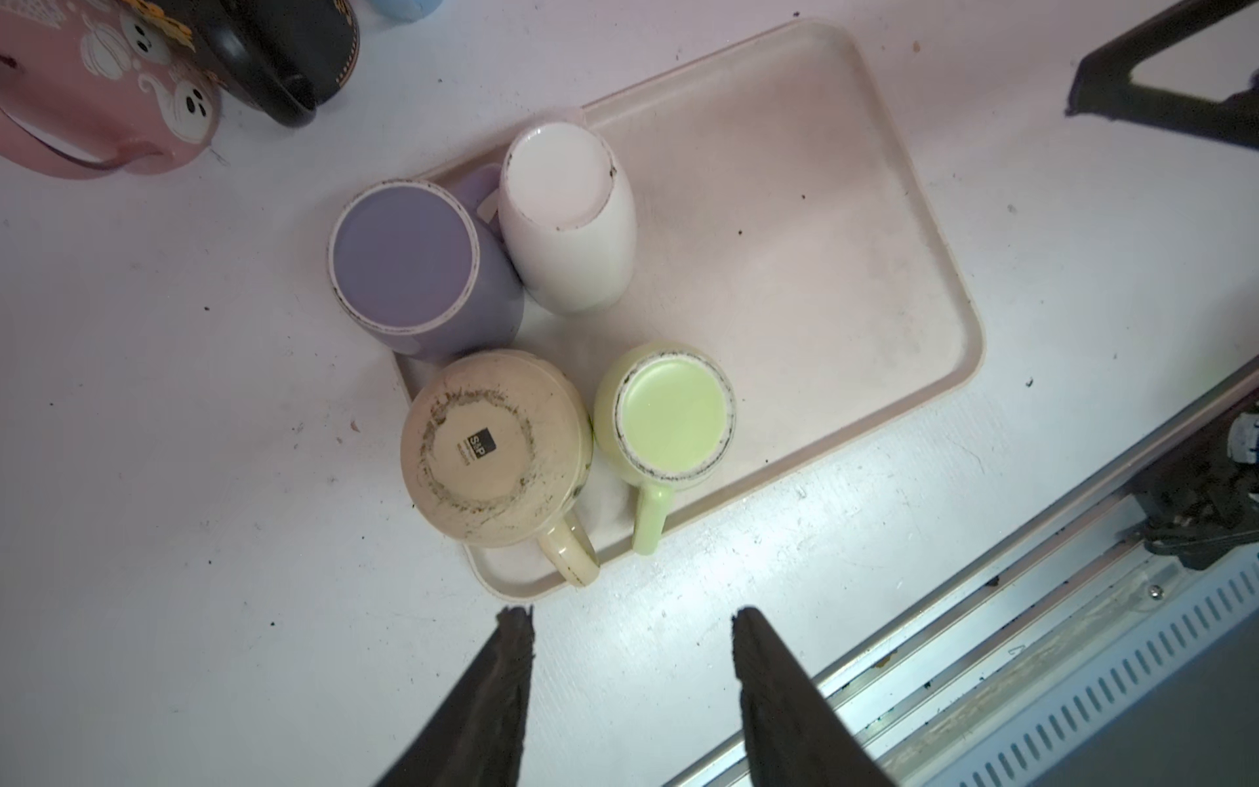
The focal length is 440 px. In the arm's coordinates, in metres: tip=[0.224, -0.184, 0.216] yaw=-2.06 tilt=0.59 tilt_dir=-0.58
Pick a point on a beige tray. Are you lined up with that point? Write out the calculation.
Beige tray: pixel (817, 273)
Where the gripper would land: (611, 505)
Error right in the picture ~ 0.147 m
Error up in the picture ~ 0.151 m
Picture right, in the arm's axes = (cos(yaw), sin(yaw)) = (cos(-2.06), sin(-2.06)) = (-0.470, -0.883)
Picture up, in the arm's axes = (-sin(yaw), cos(yaw)) = (0.883, -0.470)
Move = error right * picture right + error up * picture up = 0.147 * (-0.470, -0.883) + 0.151 * (0.883, -0.470) = (0.064, -0.201) m
Goal = tip + move = (0.224, -0.184) + (0.064, -0.201) = (0.288, -0.385) m
Length of the move = sqrt(0.064**2 + (-0.201)**2) = 0.211 m
Lined up (within 0.02 m)? 0.211 >= 0.02, so no
